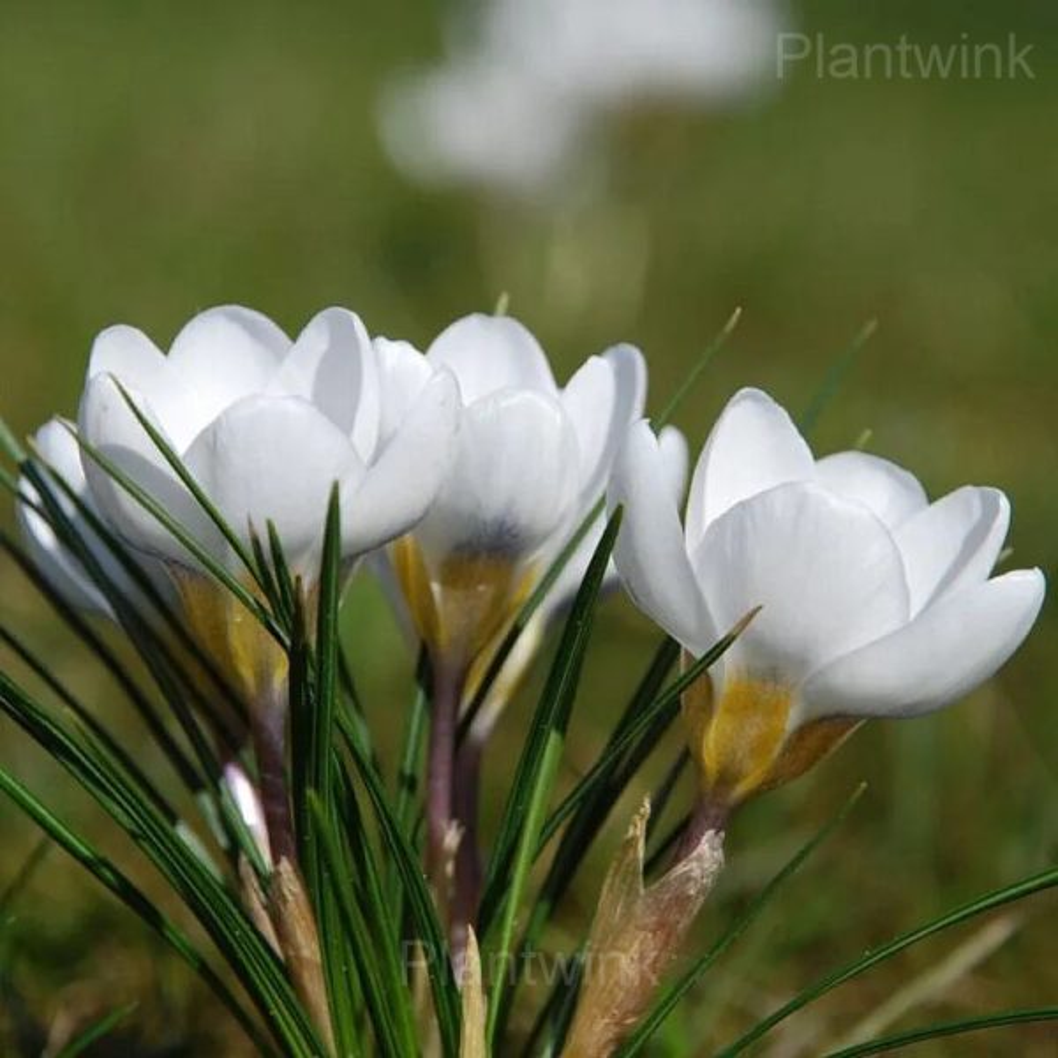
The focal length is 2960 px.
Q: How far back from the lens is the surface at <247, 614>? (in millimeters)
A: 283
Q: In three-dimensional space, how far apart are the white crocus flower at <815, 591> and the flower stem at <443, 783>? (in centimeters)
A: 5.0
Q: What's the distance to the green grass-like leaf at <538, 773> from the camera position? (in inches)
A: 11.1
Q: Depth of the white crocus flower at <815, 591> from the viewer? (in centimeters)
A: 27.3
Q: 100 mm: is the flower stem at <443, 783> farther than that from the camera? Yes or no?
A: Yes
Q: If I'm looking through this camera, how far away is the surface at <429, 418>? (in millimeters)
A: 271
